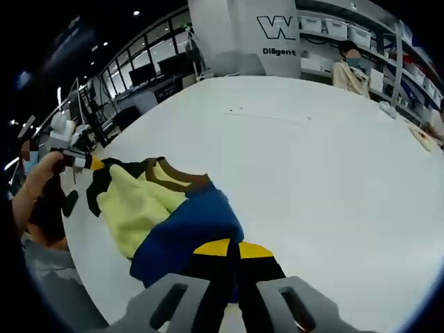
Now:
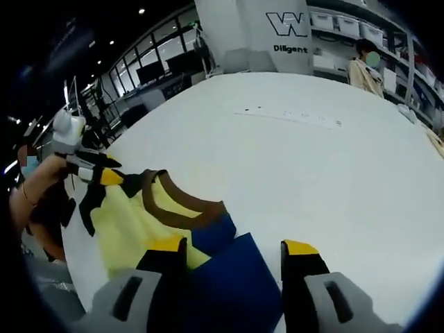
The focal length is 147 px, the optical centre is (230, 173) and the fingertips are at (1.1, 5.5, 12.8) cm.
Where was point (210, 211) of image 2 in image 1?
[198, 181]
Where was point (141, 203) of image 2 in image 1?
[144, 180]
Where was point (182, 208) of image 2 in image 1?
[178, 181]
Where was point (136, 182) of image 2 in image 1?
[139, 168]
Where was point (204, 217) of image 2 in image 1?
[194, 185]
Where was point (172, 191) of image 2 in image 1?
[169, 170]
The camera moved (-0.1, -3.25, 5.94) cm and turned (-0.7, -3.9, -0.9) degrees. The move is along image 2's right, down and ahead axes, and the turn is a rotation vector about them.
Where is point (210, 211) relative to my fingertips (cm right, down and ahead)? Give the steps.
Same point in image 1: (198, 181)
Lens distortion: small
With the camera's turn undone = (198, 181) rotated by (0.7, 3.9, 0.9) degrees = (208, 179)
Disparity in y = 179 - 211 = -32 px
Pixels from centre = 179 - 173 = 6 px
Depth = (focal length × move down - pixels from centre × move ahead) / disparity = (147 × (-3.25) - 6 × 5.94) / (-32) = (-477.75 - 35.64) / (-32) = -513.39 / (-32) = 16.0 cm
Right of the camera = (x - centre x) × depth / focal length = (210 - 230) × 16.0 / 147 = -2.2 cm
Down from the camera = (y - centre y) × depth / focal length = (211 - 173) × 16.0 / 147 = 4.1 cm
Offset = (right, down, depth) - fingertips = (-2.2, 4.1, 16.0) - (1.1, 5.5, 12.8) = (-3.3, -1.4, 3.2) cm
If I closed now, would that point be between the fingertips? no
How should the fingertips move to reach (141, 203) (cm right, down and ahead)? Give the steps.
Same point in image 1: (144, 180)
Lens distortion: too large to triangulate
Depth ≈ 18.6 cm
Right of the camera ≈ -13.3 cm
Down from the camera ≈ 4.4 cm
Offset = (right, down, depth) - fingertips = (-13.3, 4.4, 18.6) - (1.1, 5.5, 12.8) = (-14.4, -1.1, 5.8) cm
If I closed now, would that point be between the fingertips? no
